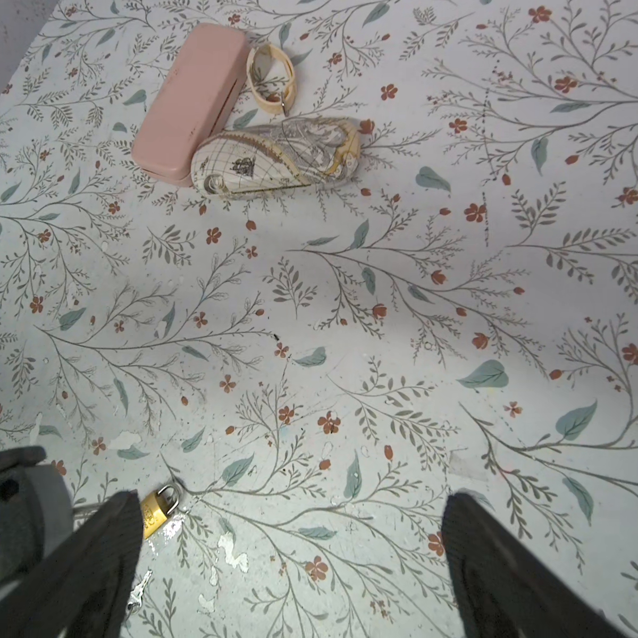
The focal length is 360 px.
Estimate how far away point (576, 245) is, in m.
0.27
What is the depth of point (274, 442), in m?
0.29
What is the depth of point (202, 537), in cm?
28.4
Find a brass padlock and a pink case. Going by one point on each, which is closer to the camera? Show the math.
Brass padlock: pixel (156, 506), depth: about 28.7 cm
Pink case: pixel (192, 107), depth: about 35.5 cm
Compare the depths: 28.7 < 35.5
Answer: brass padlock
